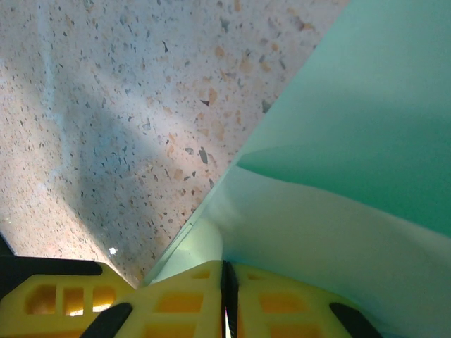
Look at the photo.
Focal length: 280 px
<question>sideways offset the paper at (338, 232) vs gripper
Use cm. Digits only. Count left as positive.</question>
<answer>-2.5</answer>
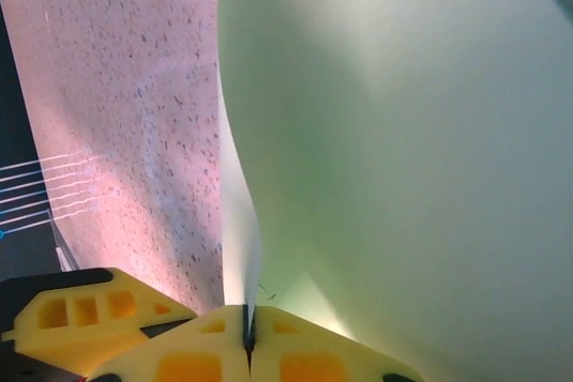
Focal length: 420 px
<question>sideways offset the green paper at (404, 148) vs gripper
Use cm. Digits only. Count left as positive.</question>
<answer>-2.5</answer>
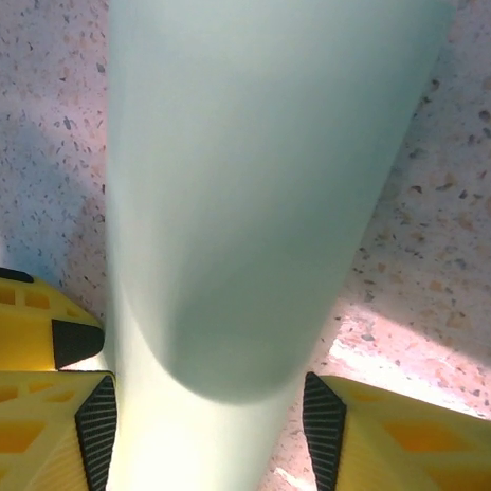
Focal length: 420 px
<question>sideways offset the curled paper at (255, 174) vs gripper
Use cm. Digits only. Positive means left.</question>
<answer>-1.1</answer>
